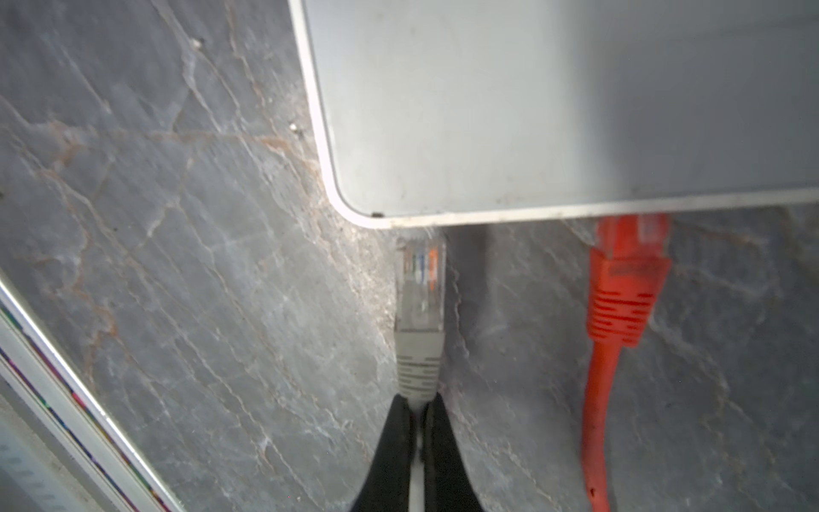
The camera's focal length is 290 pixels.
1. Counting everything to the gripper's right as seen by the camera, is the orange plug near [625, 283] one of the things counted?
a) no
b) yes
b
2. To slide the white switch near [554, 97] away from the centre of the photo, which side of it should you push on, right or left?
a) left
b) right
a
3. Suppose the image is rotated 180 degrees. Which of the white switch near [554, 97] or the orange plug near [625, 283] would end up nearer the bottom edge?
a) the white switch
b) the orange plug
a
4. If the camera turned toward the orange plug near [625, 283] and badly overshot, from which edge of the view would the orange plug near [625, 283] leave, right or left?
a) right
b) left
b
